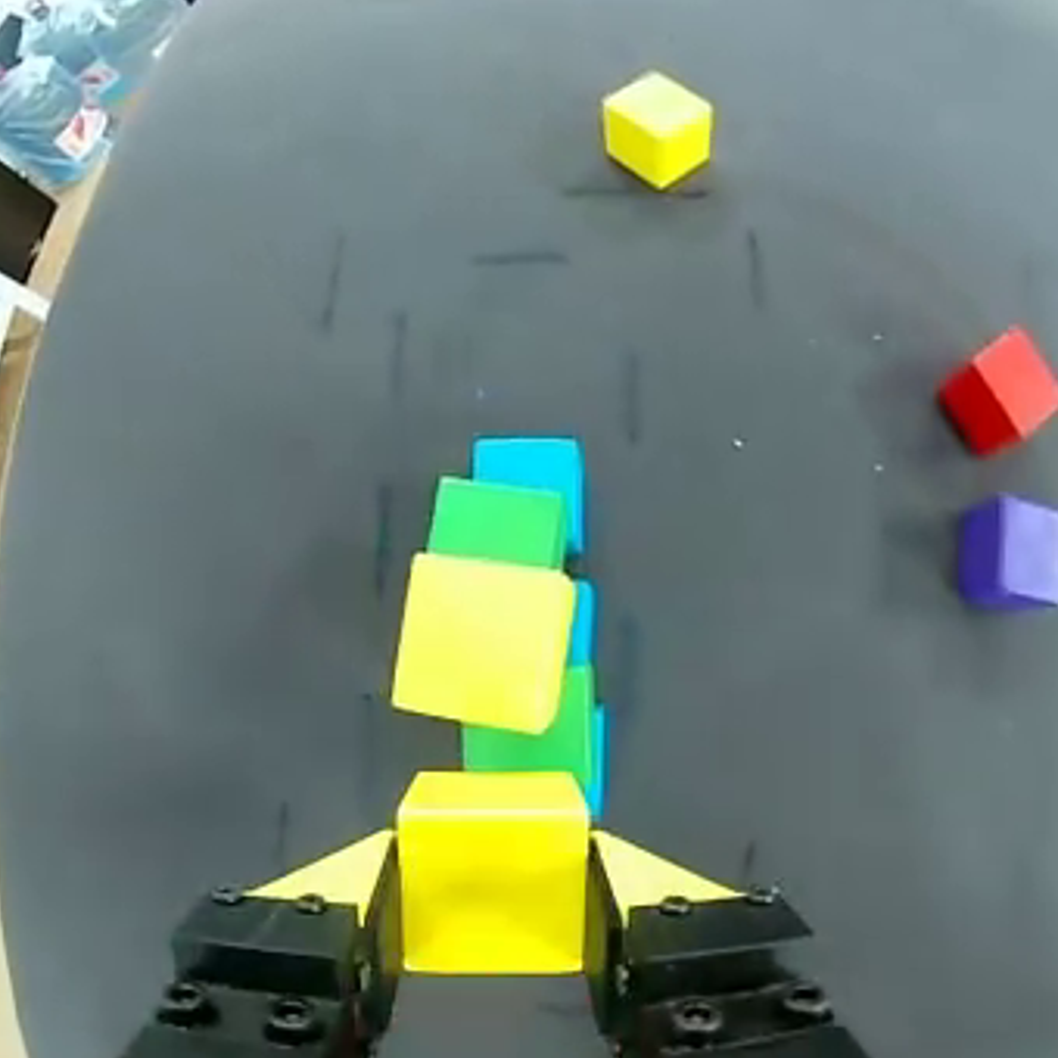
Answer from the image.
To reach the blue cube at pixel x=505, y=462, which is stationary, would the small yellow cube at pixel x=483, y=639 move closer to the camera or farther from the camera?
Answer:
farther
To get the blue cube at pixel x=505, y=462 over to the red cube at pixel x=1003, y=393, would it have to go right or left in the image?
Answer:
right
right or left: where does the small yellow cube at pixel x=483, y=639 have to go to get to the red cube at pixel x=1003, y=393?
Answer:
right
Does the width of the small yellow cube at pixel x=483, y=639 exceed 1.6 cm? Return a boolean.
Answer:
true
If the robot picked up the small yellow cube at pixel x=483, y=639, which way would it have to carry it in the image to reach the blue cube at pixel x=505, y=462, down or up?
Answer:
up
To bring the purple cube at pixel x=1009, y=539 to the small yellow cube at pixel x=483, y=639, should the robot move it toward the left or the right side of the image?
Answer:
left
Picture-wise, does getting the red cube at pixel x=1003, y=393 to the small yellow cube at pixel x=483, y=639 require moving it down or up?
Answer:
down
